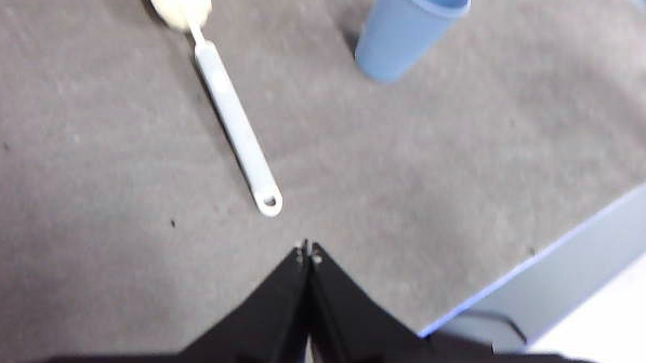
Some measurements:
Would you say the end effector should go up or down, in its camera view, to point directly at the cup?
Up, as the camera sees it.
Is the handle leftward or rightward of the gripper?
The answer is left.
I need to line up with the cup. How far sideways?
For the cup: 8.3 cm to the right.
